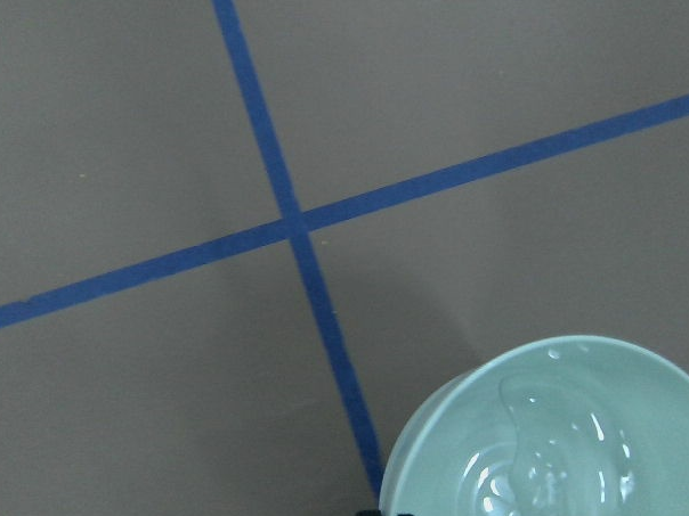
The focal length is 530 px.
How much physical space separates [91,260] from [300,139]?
0.116 metres

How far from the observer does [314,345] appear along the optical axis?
253 mm

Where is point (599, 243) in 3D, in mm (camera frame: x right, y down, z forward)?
(123, -7, 255)

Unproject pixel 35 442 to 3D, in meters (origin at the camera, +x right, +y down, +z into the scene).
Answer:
(-0.146, 0.088, 0.251)

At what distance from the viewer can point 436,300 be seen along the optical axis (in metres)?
0.254

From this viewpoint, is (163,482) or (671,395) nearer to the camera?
(671,395)

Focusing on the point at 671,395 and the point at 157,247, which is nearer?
the point at 671,395

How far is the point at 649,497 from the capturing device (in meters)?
0.202

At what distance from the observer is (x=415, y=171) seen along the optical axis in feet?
0.845

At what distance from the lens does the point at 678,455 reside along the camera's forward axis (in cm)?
19.2

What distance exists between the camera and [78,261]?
0.255 meters

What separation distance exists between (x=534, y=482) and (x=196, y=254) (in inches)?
7.16

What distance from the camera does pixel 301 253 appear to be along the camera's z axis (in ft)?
0.837

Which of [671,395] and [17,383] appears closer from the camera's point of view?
[671,395]

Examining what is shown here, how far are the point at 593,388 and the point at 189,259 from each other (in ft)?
0.608

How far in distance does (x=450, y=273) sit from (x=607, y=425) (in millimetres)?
92

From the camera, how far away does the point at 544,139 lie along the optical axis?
0.848 feet

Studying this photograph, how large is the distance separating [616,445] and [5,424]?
0.894 ft

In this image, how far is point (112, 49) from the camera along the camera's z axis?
261mm

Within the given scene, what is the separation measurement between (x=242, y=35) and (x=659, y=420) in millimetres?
247

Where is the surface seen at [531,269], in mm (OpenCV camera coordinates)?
(90, 6, 255)
